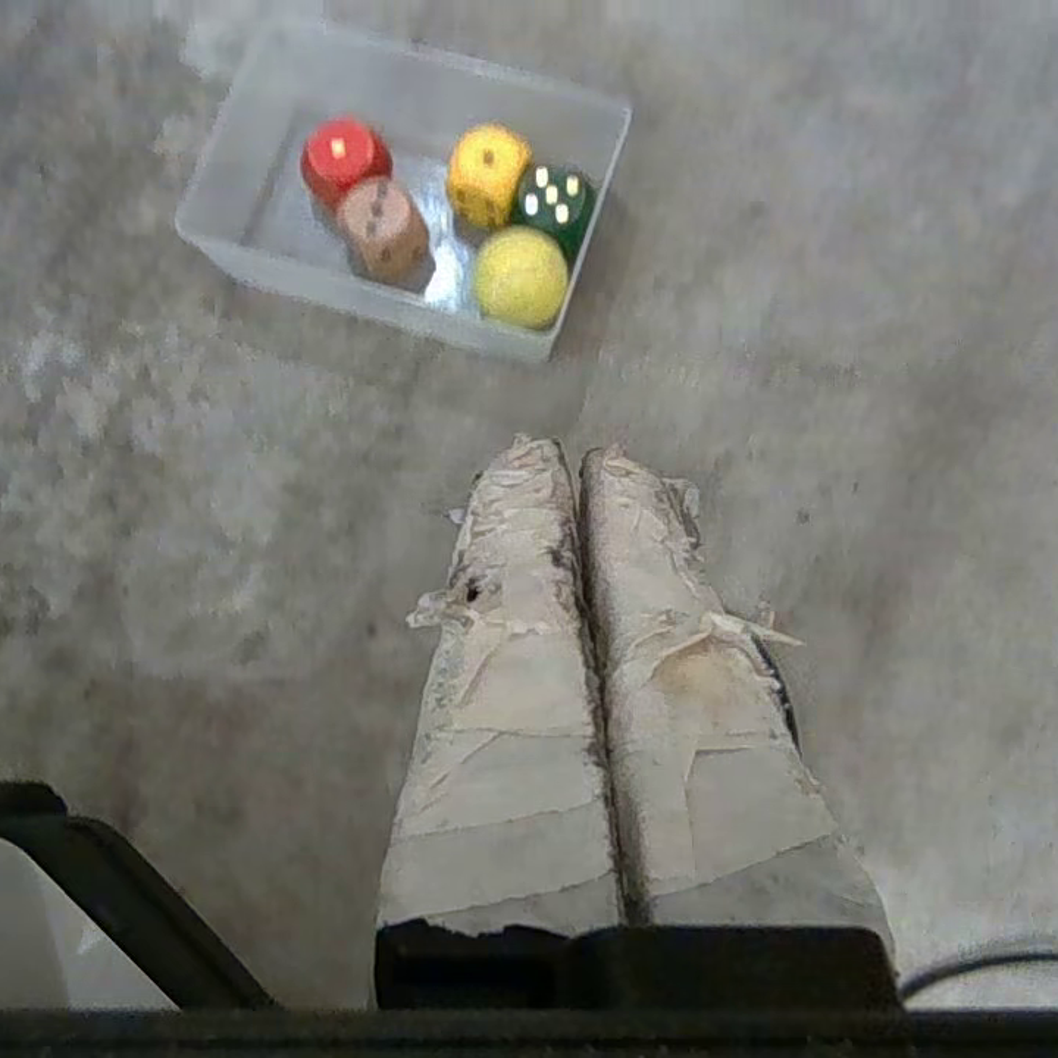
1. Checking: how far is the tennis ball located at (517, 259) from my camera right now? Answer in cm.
Around 61.3 cm.
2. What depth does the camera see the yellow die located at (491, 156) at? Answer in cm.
63.7 cm from the camera.
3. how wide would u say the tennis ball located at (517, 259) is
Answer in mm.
That'd be about 61 mm.
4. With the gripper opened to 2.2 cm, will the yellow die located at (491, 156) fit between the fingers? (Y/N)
N
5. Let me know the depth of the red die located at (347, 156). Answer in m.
That's 0.644 m.
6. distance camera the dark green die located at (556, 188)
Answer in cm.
Estimated at 63.1 cm.
